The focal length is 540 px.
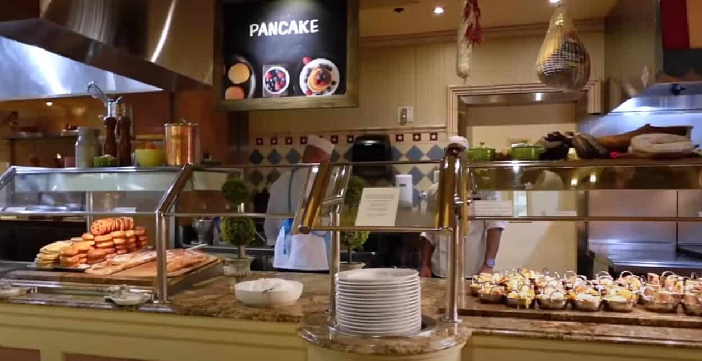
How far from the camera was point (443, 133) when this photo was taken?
14.3ft

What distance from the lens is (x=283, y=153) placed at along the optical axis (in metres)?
4.75

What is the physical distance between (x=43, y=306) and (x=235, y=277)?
0.76 m

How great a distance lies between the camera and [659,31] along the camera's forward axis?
274cm

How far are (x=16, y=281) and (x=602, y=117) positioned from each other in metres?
3.82

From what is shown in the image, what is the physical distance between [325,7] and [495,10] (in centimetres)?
142

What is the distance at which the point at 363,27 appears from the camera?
4.15 m

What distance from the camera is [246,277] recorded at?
2441 millimetres

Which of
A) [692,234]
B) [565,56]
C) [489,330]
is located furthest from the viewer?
[692,234]

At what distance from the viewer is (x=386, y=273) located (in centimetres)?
172

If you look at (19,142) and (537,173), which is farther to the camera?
(19,142)

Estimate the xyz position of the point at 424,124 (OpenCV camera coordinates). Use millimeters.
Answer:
(601, -461, 4395)

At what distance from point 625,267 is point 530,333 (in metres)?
2.07

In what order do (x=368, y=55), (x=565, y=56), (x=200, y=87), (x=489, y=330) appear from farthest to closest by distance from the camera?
(x=368, y=55), (x=200, y=87), (x=565, y=56), (x=489, y=330)

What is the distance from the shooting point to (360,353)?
149cm

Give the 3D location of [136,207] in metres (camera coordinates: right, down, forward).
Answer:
(-1.18, 0.15, 2.96)

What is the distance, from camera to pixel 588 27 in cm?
400

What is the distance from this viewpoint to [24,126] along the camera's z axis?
5.22 meters

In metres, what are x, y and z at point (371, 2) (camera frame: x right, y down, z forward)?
(0.13, -1.12, 3.38)

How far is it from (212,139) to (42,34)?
8.07 feet

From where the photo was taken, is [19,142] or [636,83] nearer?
[636,83]

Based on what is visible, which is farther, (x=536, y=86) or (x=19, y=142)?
(x=19, y=142)

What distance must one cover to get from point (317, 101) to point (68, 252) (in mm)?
1420
